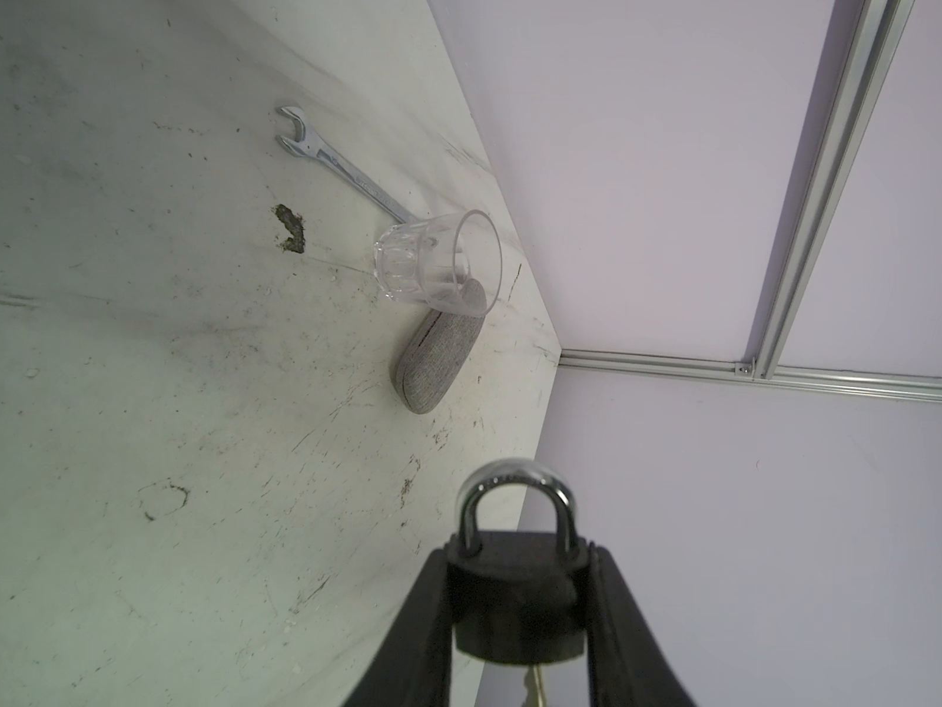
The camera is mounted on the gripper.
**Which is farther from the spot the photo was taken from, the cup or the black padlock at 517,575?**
The cup

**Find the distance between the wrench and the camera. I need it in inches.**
Around 11 inches

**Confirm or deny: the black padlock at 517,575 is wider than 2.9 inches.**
No

